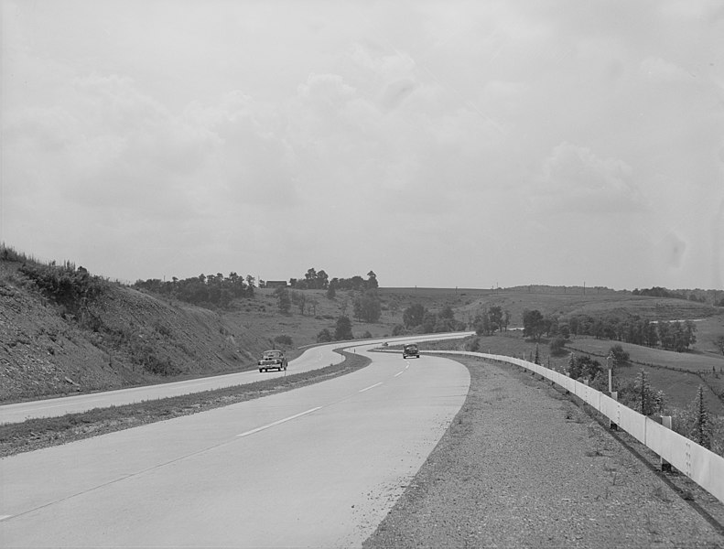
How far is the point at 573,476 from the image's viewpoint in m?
10.2

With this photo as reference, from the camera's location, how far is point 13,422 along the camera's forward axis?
18078 millimetres

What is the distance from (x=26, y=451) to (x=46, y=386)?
18.3 metres

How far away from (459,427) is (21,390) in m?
20.4

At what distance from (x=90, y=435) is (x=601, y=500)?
11.3 metres

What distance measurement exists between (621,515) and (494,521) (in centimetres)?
145

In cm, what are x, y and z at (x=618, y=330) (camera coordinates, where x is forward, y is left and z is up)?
(7944, -2818, -619)

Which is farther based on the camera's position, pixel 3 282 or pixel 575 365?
pixel 575 365

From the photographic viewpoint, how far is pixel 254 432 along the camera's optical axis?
15.8 metres

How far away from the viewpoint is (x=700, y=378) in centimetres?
4547

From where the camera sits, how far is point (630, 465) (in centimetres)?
1116

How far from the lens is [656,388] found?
44.1 meters

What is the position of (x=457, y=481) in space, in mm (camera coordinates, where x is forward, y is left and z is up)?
(9836, -1296, -2822)

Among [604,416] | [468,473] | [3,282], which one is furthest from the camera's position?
[3,282]

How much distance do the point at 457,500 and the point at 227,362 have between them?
55.2m

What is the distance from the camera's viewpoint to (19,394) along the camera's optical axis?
28.4 metres

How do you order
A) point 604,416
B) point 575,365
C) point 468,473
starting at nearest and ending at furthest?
1. point 468,473
2. point 604,416
3. point 575,365

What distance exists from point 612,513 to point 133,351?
38.7m

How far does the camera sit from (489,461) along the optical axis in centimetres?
1149

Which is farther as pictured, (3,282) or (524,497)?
(3,282)

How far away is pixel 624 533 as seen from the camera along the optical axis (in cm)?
704

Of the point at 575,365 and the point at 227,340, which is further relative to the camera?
the point at 227,340

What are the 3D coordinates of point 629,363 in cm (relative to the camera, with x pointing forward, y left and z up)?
(5484, -2029, -677)
